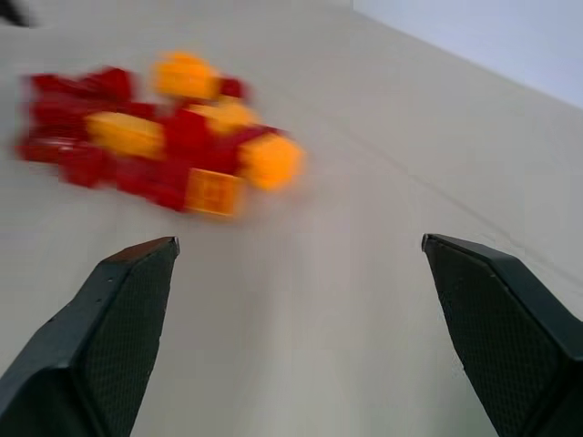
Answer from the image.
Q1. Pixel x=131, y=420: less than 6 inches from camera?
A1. yes

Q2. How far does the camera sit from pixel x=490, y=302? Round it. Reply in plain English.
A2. It's about 3 inches away.

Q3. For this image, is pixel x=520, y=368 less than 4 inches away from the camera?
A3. yes

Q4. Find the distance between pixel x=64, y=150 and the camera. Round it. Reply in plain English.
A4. The camera is 11 inches from pixel x=64, y=150.

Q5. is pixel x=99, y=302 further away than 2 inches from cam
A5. yes

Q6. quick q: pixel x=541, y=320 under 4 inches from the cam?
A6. yes

